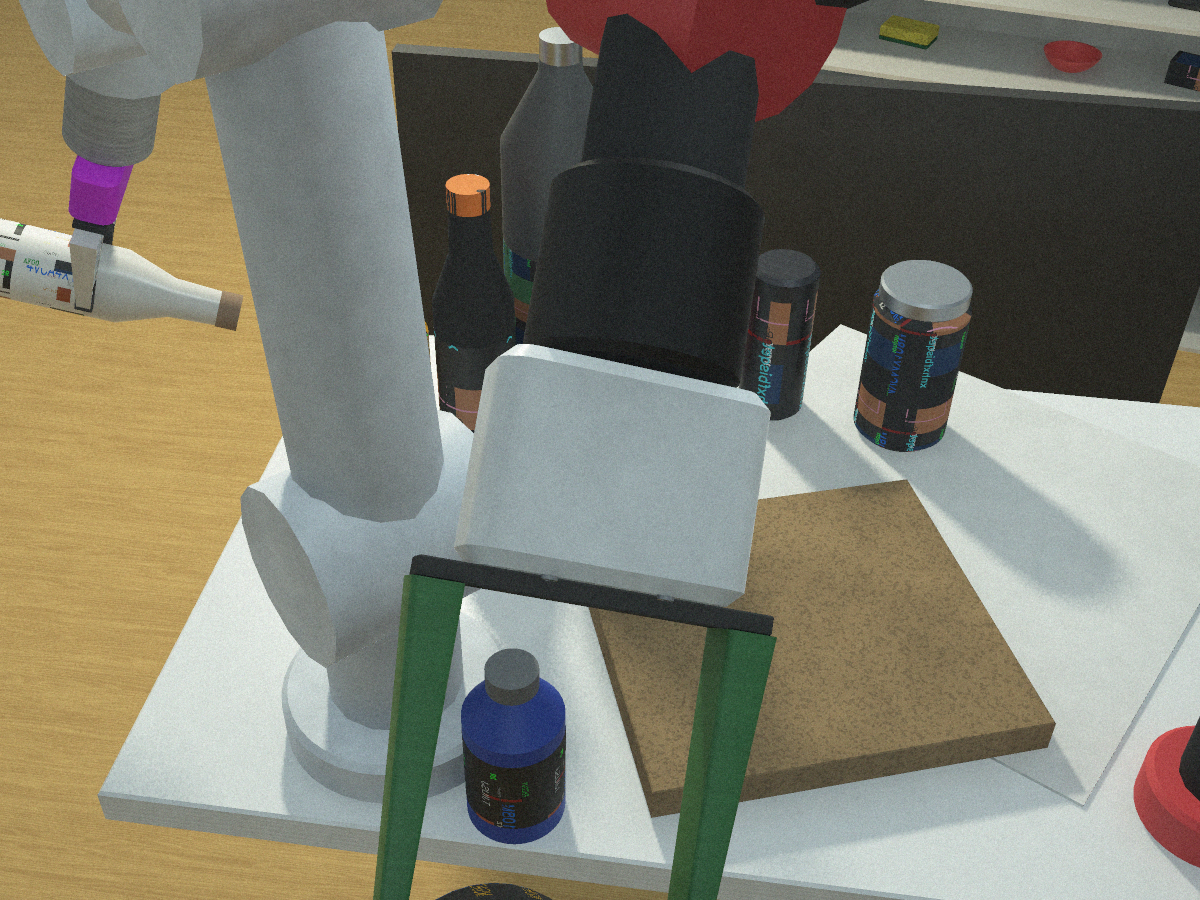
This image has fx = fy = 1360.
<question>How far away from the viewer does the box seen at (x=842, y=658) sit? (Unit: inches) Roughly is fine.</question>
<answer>Roughly 34 inches from the viewpoint.</answer>
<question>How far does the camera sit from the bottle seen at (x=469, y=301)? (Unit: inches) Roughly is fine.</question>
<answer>It's roughly 38 inches from the lens.</answer>
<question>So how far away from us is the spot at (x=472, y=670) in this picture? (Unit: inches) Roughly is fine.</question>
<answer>34 inches, roughly.</answer>
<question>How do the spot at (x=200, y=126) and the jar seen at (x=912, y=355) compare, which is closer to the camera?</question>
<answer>The jar seen at (x=912, y=355).</answer>
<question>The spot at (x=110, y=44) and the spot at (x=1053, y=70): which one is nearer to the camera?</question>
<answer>Going with the spot at (x=110, y=44).</answer>
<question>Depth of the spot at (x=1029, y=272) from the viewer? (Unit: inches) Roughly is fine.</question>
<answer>Close to 54 inches.</answer>
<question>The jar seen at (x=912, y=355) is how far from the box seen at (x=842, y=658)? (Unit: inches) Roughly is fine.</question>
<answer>Around 10 inches.</answer>
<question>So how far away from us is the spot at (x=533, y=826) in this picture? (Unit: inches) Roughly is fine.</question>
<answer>Close to 31 inches.</answer>
